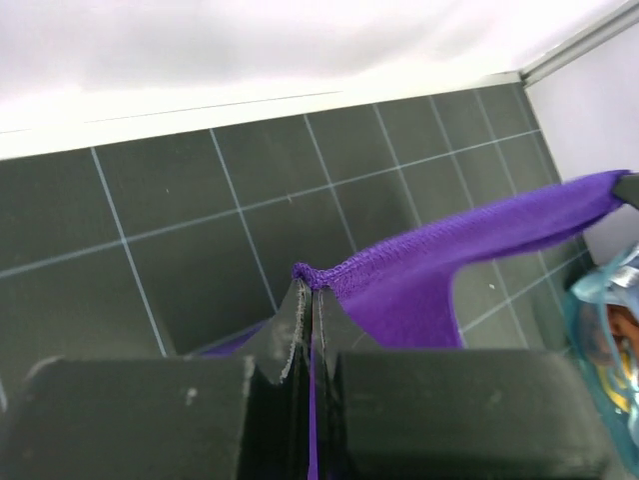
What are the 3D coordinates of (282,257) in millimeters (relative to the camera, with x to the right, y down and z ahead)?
(-38, 15, 386)

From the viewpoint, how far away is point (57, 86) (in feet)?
0.902

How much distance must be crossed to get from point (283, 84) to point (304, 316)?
0.349 metres

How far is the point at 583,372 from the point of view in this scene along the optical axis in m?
0.576

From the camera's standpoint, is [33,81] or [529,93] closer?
[33,81]

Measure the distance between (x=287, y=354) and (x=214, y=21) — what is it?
0.272 meters

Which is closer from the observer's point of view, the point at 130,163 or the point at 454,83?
the point at 130,163

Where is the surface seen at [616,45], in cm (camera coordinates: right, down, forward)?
(45.4, -30.1, 59.6)

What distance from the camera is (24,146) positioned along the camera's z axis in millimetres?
300

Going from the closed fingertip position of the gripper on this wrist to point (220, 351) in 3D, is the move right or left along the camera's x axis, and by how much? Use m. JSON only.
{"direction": "left", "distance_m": 0.084}

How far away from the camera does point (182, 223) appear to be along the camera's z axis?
0.347 metres

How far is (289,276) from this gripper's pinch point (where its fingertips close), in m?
0.238

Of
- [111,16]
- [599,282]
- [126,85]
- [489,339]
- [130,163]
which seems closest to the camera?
[111,16]

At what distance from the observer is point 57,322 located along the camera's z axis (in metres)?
0.289

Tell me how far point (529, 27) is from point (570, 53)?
0.189 metres

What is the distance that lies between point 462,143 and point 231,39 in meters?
0.372

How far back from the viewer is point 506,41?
51.9cm

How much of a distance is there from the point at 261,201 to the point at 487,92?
1.427ft

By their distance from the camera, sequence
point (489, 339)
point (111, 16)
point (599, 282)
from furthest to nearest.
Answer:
point (599, 282)
point (489, 339)
point (111, 16)

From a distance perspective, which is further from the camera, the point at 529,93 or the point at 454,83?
the point at 529,93

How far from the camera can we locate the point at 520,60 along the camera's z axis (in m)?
0.625

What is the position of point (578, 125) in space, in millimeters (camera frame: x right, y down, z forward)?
(446, -201, 670)

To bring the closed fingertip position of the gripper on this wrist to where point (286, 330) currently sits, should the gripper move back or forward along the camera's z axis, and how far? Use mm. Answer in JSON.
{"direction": "back", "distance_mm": 56}

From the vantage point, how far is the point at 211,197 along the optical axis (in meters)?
0.365

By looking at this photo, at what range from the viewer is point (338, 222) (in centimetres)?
42.6

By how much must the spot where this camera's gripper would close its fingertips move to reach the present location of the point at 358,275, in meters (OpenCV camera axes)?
(0.019, -0.005, 0.011)

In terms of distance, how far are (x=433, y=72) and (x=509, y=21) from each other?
104 millimetres
